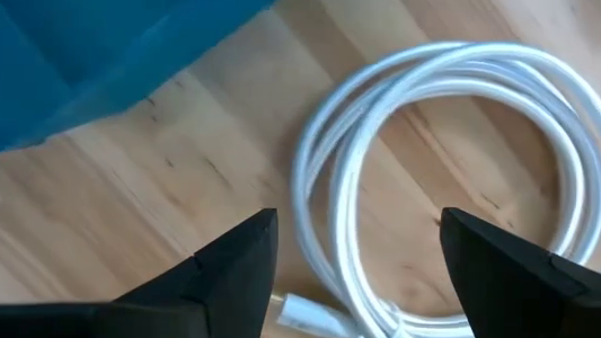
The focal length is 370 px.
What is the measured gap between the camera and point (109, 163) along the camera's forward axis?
15.9 centimetres

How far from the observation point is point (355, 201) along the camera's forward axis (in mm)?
152

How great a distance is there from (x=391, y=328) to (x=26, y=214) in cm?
16.3

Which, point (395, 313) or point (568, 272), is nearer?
point (568, 272)

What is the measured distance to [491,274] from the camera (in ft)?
0.250

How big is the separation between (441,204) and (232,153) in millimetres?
96

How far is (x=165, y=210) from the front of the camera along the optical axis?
16.3 cm

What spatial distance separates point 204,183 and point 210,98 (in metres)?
0.036

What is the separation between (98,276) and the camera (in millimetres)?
167

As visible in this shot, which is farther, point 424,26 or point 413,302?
point 413,302

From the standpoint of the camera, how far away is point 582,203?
0.161 meters

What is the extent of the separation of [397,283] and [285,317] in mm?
53

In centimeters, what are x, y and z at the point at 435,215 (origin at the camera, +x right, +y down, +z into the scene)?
(6.2, 2.1, 16.4)

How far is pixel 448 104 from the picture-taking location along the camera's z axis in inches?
6.14

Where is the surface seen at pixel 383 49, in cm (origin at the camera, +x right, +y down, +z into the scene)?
(3.6, -5.1, 15.2)

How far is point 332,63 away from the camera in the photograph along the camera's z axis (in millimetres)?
153

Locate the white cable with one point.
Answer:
(470, 194)

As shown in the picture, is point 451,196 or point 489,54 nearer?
point 489,54
